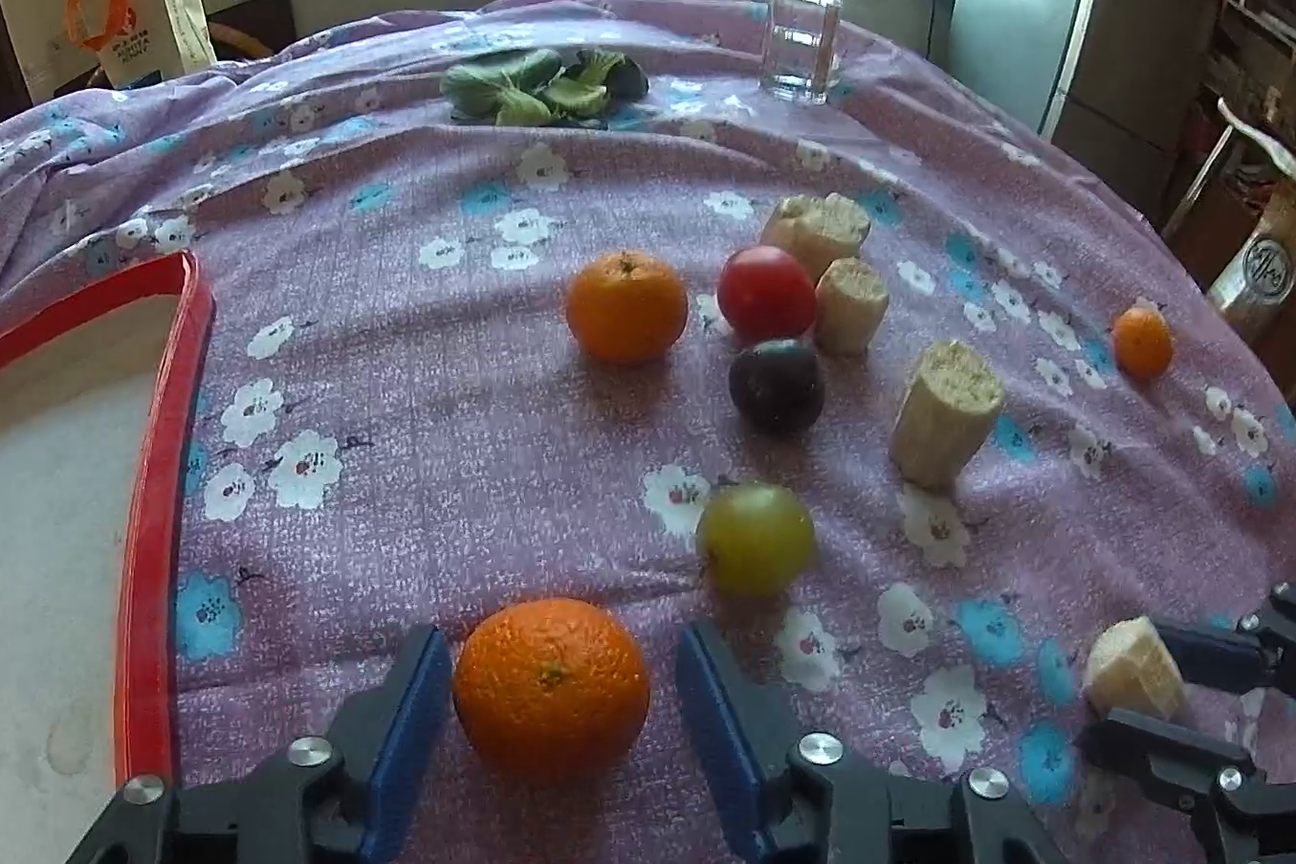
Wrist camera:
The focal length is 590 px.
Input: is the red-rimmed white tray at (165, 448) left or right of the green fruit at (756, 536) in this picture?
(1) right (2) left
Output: 2
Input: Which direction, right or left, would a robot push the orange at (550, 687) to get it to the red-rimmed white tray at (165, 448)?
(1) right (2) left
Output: 2
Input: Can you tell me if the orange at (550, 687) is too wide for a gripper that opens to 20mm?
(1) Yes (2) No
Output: 1
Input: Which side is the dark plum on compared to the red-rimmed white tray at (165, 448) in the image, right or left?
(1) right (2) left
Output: 1
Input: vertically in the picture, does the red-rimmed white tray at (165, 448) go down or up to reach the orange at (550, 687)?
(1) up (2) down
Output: 2
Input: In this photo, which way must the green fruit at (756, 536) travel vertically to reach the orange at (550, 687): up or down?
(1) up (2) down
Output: 2
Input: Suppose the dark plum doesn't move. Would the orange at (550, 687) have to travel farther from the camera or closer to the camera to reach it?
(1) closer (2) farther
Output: 2
